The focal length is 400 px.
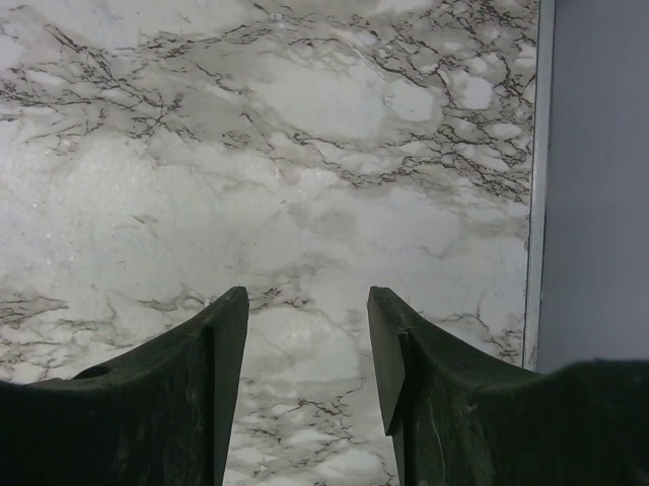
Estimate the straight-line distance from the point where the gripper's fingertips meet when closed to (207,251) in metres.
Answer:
0.111

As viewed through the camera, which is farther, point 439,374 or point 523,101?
point 523,101

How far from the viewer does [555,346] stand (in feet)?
0.938

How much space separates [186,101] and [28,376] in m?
0.184

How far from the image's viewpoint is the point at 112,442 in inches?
2.19

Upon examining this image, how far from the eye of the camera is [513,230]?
0.270m

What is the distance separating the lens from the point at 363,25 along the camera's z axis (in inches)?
9.51

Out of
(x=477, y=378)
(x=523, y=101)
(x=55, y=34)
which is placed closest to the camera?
(x=477, y=378)

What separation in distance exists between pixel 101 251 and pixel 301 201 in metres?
0.120

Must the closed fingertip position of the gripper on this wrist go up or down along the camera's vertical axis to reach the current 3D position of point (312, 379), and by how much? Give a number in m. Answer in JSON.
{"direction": "down", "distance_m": 0.068}

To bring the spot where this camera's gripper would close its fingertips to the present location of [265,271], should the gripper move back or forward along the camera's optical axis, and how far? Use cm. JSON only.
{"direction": "forward", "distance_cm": 9.6}

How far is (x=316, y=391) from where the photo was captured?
0.846 feet

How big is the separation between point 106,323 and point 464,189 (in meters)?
0.237

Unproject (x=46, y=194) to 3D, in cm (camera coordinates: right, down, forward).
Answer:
(-15.8, -2.8, 22.2)

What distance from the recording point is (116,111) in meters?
0.224

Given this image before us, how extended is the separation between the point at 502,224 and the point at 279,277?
153 mm

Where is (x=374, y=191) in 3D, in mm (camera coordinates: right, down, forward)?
(30, -33, 252)

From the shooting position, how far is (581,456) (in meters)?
0.035

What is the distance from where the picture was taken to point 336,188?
248 millimetres

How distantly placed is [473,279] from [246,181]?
0.161 meters

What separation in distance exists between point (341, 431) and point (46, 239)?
0.705 ft

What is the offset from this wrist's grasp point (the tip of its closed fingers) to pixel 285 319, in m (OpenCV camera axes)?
(-0.019, 0.029, 0.101)

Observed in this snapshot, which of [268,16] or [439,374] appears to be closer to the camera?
[439,374]

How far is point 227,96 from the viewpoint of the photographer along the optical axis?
0.233m

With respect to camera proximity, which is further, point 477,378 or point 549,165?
point 549,165

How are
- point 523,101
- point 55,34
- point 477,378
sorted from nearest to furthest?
point 477,378
point 55,34
point 523,101

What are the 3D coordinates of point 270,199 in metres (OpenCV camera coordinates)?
(-0.034, -0.027, 0.242)
